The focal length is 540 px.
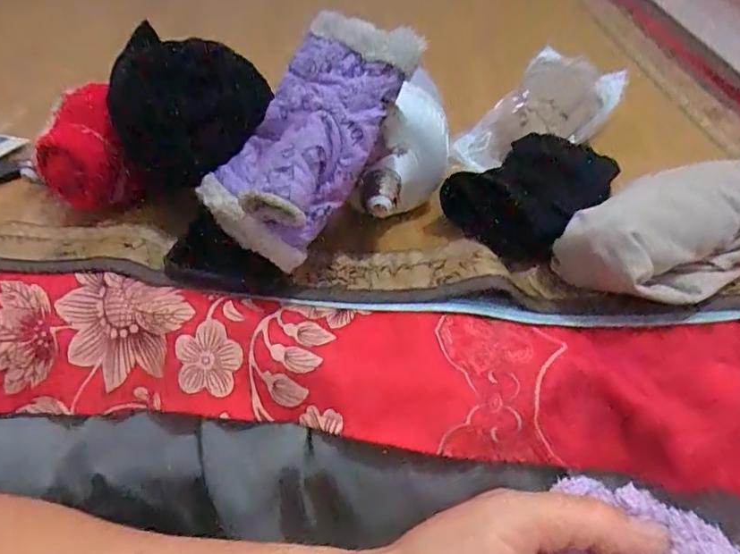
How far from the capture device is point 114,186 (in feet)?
1.25

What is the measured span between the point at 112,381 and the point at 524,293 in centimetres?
25.8

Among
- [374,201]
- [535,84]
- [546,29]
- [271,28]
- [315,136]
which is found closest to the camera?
[315,136]

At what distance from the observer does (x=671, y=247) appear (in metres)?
0.33

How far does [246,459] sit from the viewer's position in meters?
0.31

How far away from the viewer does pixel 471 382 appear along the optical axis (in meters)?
0.32

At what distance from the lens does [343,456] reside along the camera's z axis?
1.014 feet

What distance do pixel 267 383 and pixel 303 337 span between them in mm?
34

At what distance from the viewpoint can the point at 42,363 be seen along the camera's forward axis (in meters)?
0.31

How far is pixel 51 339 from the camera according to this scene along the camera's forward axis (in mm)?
316

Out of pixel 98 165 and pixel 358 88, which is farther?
pixel 98 165

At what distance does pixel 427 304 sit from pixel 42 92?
436 millimetres

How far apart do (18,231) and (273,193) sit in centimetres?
21.1

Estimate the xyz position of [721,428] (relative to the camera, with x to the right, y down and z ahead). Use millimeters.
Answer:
(187, 81, 301)

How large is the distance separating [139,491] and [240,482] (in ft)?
0.20

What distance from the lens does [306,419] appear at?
30.9 centimetres

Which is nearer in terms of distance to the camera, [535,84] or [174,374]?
[174,374]

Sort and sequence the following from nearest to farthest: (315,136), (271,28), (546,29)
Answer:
(315,136) < (271,28) < (546,29)

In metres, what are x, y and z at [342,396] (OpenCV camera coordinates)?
(-0.016, 0.068, 0.308)

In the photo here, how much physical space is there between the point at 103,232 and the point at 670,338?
36.6 cm

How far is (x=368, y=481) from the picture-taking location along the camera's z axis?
0.31 meters

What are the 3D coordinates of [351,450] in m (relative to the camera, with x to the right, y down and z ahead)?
(-0.011, 0.099, 0.309)

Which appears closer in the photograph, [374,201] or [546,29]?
[374,201]
